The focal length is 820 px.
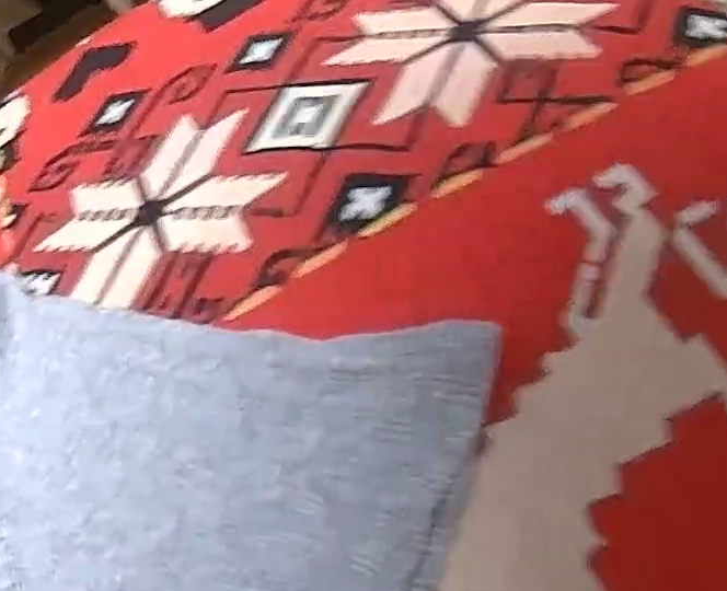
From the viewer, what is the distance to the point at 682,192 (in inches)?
7.89

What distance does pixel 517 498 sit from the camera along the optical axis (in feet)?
0.556

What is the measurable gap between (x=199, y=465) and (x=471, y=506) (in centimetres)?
7.0

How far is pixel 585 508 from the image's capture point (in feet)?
0.535

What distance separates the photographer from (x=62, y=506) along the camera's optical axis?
20.5 cm

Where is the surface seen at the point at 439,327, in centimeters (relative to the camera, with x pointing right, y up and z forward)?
(1.9, -0.8, 19.9)

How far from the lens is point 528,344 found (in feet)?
0.626

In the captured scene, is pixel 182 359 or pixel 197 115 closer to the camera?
pixel 182 359

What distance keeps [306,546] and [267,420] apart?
3.6 cm

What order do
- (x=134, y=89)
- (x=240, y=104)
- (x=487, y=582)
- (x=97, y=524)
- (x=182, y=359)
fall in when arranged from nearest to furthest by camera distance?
1. (x=487, y=582)
2. (x=97, y=524)
3. (x=182, y=359)
4. (x=240, y=104)
5. (x=134, y=89)

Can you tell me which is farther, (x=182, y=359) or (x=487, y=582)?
(x=182, y=359)

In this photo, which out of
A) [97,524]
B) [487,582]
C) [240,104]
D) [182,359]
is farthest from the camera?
[240,104]

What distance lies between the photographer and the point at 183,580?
0.181 m

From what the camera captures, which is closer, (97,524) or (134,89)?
(97,524)

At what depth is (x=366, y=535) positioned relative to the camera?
172 millimetres

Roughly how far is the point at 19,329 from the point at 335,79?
0.439ft

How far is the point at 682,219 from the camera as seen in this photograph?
0.640 ft

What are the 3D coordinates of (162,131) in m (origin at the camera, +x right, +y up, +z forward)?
(-0.073, 0.062, 0.292)

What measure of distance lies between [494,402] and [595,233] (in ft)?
0.173

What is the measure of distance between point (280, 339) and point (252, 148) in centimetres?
8.2

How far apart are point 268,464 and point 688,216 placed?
4.80 inches

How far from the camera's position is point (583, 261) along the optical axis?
0.651 feet

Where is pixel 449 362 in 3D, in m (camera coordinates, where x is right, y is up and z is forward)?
(0.020, -0.016, 0.191)
